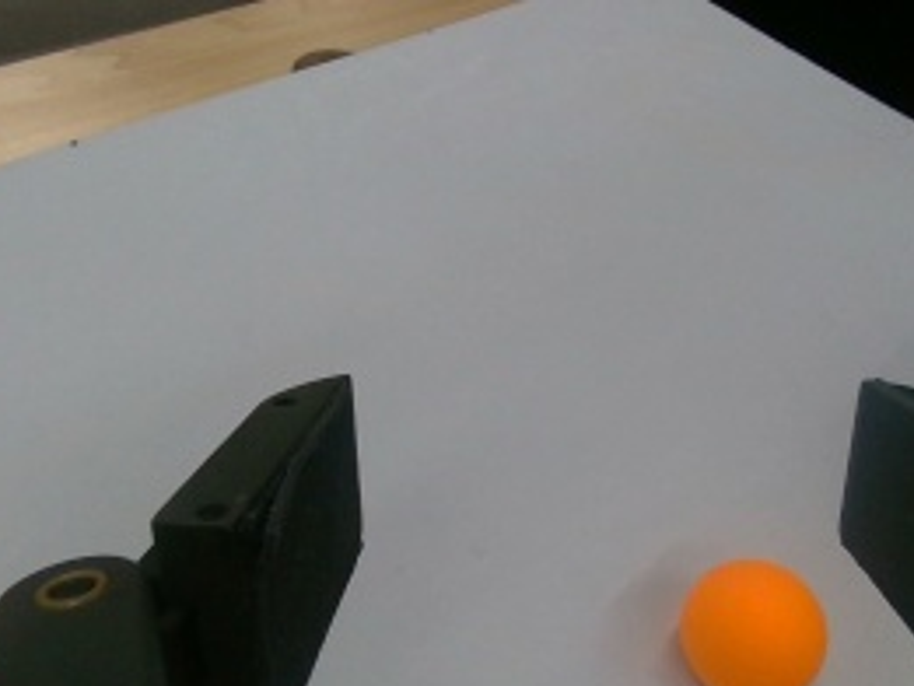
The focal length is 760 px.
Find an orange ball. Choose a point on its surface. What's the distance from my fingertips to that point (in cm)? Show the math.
Where the fingertips would meet: pixel (593, 433), depth ≈ 11.2 cm
Orange ball: pixel (754, 635), depth ≈ 20.1 cm
Forward = object depth - fingertip depth = 20.1 - 11.2 = 8.9 cm
Right of the fingertips ≈ 5.1 cm
Down from the fingertips ≈ 5.5 cm
Total distance = sqrt(forward^2 + right^2 + down^2) = sqrt(8.9^2 + 5.1^2 + 5.5^2) = 11.6 cm
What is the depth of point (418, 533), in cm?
24.0
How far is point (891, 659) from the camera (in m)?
0.242
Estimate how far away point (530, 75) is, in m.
0.415
